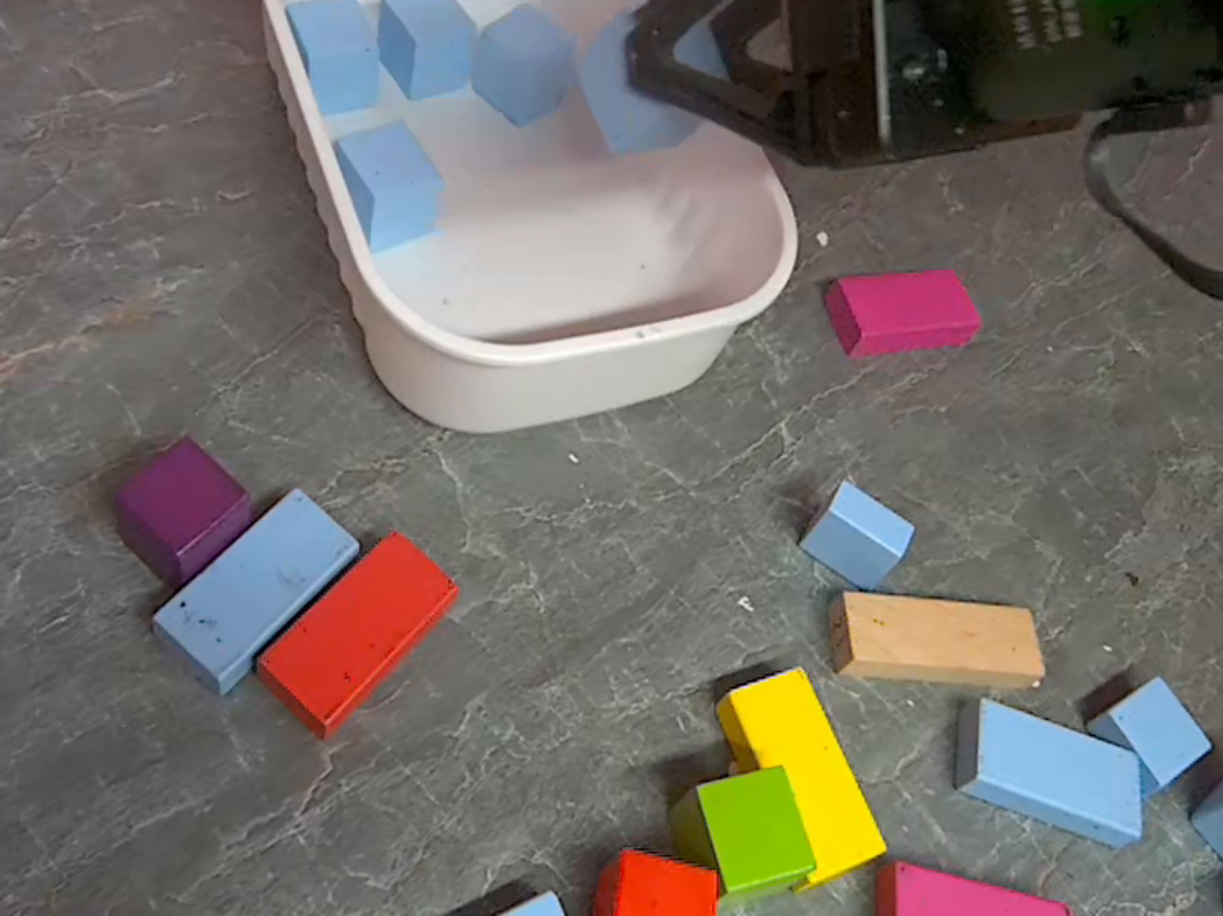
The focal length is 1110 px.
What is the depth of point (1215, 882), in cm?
38.8
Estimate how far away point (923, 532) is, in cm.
43.4
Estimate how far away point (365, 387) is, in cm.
40.8
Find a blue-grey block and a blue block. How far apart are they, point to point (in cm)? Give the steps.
Blue-grey block: at (1049, 773), depth ≈ 37.6 cm
Blue block: at (290, 554), depth ≈ 35.4 cm
Gap in the image plane ≈ 26.1 cm
Depth gap = 37.6 − 35.4 = 2.2 cm
Straight-line distance = √(gap in the image plane² + depth gap²) = √(26.1² + 2.2²) = 26.2 cm
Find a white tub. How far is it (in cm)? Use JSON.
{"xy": [587, 279], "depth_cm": 45.5}
